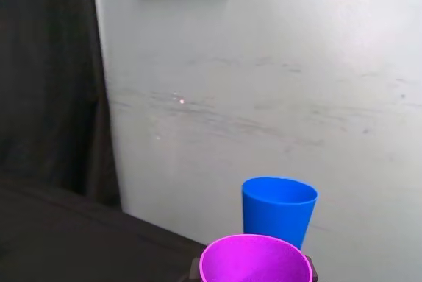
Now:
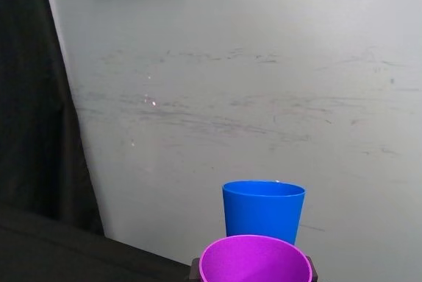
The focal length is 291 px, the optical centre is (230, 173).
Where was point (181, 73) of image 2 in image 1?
[210, 76]
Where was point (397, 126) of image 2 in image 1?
[406, 137]
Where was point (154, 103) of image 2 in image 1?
[181, 101]
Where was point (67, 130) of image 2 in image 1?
[99, 120]
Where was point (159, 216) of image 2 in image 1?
[176, 206]
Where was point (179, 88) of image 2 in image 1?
[207, 89]
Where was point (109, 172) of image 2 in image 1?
[133, 162]
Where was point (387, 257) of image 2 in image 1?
[388, 259]
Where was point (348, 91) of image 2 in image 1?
[363, 103]
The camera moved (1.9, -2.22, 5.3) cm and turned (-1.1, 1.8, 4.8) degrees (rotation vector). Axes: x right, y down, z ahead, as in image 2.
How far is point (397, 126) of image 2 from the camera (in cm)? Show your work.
Same point in image 1: (406, 137)
Lens distortion: small
With the camera's turn undone = (406, 137) rotated by (1.1, -1.8, -4.8) degrees = (390, 118)
Shift in y = 118 - 126 = -8 px, too small to triangulate
Depth by eye: about 47.3 cm
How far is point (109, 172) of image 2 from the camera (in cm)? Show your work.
Same point in image 1: (133, 162)
Lens distortion: small
With the camera's turn undone = (133, 162) rotated by (1.1, -1.8, -4.8) degrees = (122, 165)
Shift in x = 122 - 109 = 13 px
Pixels from centre = 122 - 230 = -108 px
Depth = (focal length * move right - pixels from centre * move ahead) / shift = (291 * 1.9 - (-108) * 5.3) / 13 = (552.9 - (-572.4)) / 13 = 1125.3 / 13 = 86.6 cm
